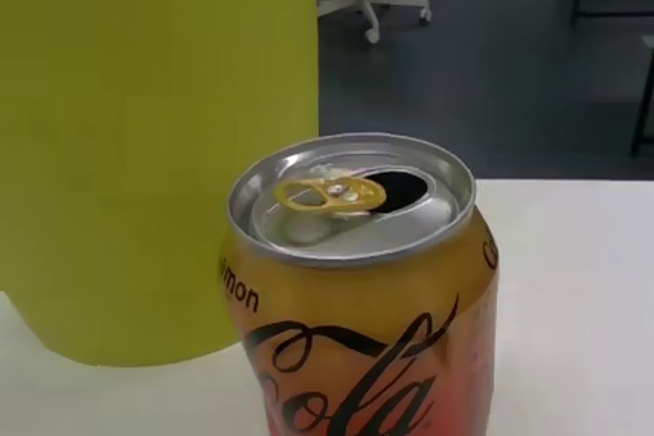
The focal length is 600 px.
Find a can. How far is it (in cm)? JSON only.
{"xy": [368, 360], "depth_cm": 11.7}
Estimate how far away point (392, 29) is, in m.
2.90
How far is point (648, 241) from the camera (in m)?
0.31
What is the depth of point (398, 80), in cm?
238.8
